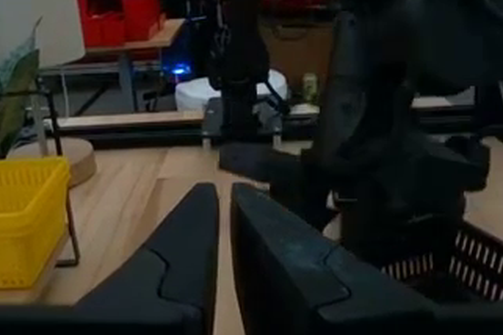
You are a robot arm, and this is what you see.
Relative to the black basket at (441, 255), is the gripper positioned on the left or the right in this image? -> left
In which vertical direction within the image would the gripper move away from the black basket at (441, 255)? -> up
